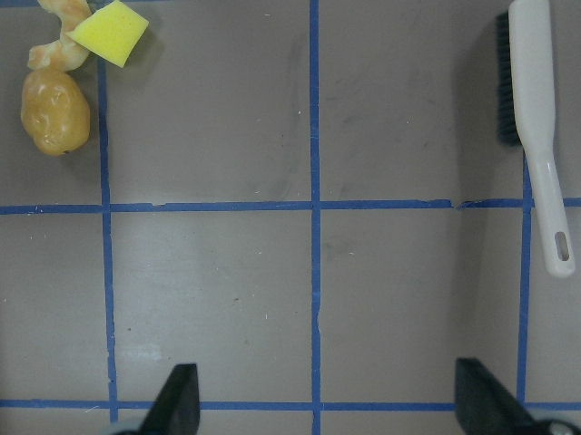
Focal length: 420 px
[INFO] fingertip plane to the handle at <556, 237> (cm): 24.7
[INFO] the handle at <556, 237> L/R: right
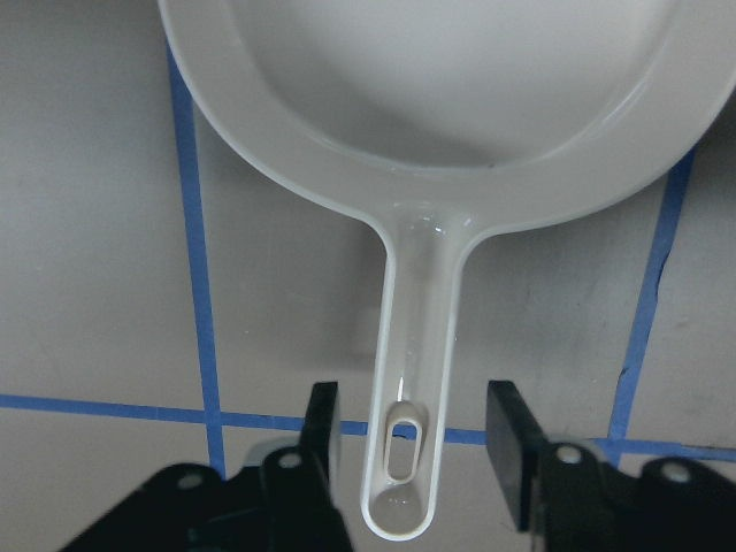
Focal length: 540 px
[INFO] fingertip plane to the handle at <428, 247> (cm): 5.7
